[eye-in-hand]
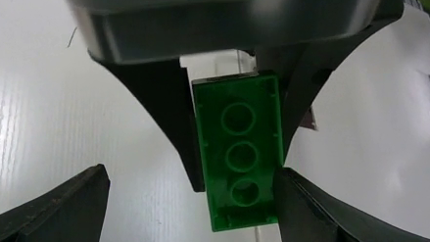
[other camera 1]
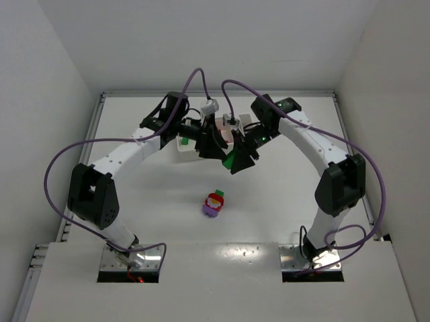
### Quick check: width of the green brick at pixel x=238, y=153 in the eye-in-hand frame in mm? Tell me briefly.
Close to 33mm.

